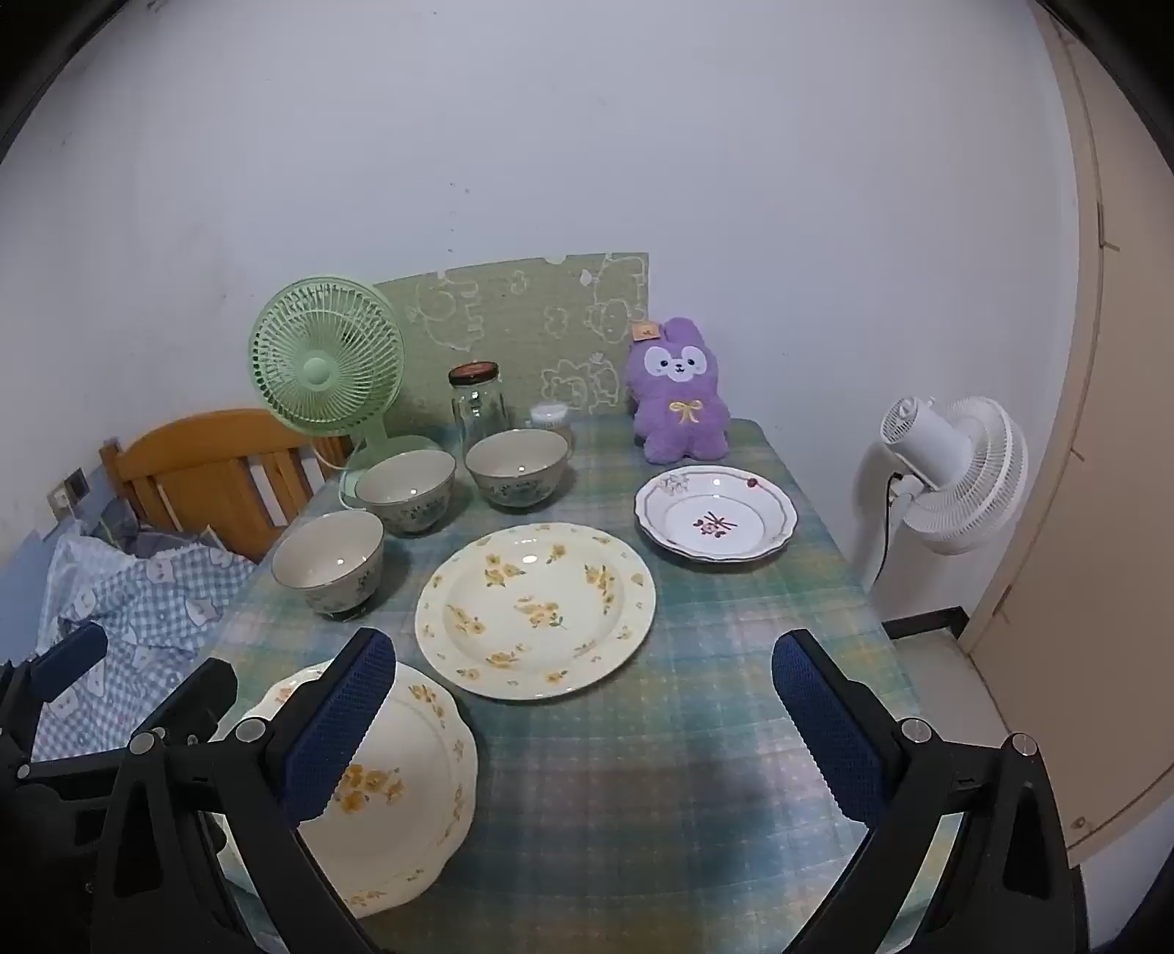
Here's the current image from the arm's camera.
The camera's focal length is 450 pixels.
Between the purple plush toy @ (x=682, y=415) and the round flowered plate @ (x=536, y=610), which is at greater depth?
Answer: I think the purple plush toy.
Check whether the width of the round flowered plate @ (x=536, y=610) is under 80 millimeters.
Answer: no
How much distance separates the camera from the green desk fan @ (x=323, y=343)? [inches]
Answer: Its depth is about 17.4 inches.
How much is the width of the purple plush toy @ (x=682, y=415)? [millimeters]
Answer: Somewhere near 117 millimeters.
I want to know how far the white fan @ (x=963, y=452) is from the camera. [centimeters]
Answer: Around 53.3 centimeters.
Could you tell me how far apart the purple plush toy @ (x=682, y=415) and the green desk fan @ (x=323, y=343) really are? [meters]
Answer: Around 0.466 meters.
